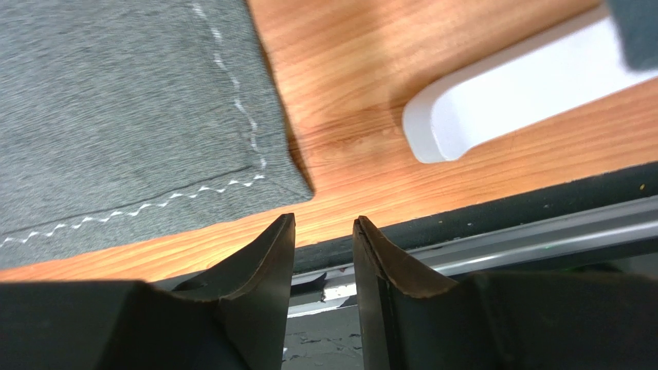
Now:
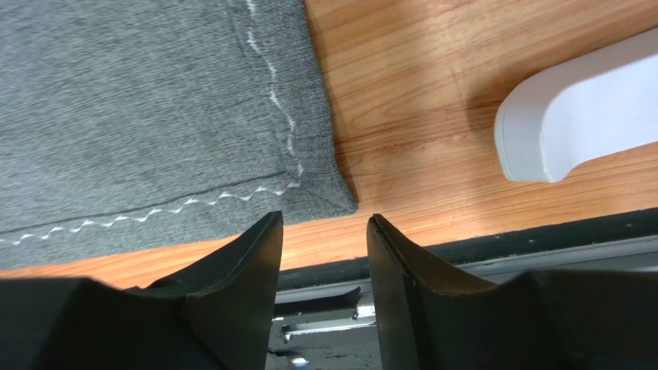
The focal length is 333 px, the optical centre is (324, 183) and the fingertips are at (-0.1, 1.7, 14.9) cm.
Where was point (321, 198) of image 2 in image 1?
[281, 187]
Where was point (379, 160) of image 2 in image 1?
[327, 153]
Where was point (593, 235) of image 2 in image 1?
[519, 216]
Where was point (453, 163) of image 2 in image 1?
[386, 153]
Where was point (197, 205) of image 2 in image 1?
[180, 198]
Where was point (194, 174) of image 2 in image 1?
[177, 171]
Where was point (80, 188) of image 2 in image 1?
[82, 186]
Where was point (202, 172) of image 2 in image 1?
[184, 169]
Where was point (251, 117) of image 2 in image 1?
[221, 121]
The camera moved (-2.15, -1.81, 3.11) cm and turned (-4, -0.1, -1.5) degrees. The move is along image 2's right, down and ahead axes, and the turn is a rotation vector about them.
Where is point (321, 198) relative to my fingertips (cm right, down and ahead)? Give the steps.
In image 1: (281, 187)
Lens distortion: small
Without the rotation = (281, 187) rotated by (4, 0.1, 1.5) degrees = (282, 163)
Shift in x = 282 - 321 = -39 px
Pixels from centre = 282 - 324 = -42 px
Depth = (focal length * move right - pixels from centre * move ahead) / shift = (333 * (-2.15) - (-42) * 3.11) / (-39) = (-715.95 - (-130.62)) / (-39) = -585.33 / (-39) = 15.0 cm
Right of the camera = (x - centre x) * depth / focal length = (321 - 324) * 15.0 / 333 = -0.1 cm
Down from the camera = (y - centre y) * depth / focal length = (198 - 183) * 15.0 / 333 = 0.7 cm
From the fingertips = (right, down, depth) - fingertips = (-0.1, 0.7, 15.0) - (-0.1, 1.7, 14.9) = (0.0, -1.0, 0.1) cm
Between the fingers? maybe
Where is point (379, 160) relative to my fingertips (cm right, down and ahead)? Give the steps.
In image 1: (327, 153)
Lens distortion: small
Without the rotation = (327, 153) rotated by (4, 0.1, 1.5) degrees = (329, 129)
Shift in x = 329 - 379 = -50 px
Pixels from centre = 329 - 324 = 5 px
Depth = (focal length * move right - pixels from centre * move ahead) / shift = (333 * (-2.15) - 5 * 3.11) / (-50) = (-715.95 - 15.55) / (-50) = -731.5 / (-50) = 14.6 cm
Right of the camera = (x - centre x) * depth / focal length = (379 - 324) * 14.6 / 333 = 2.4 cm
Down from the camera = (y - centre y) * depth / focal length = (160 - 183) * 14.6 / 333 = -1.0 cm
From the fingertips = (right, down, depth) - fingertips = (2.4, -1.0, 14.6) - (-0.1, 1.7, 14.9) = (2.5, -2.7, -0.3) cm
Between the fingers? no
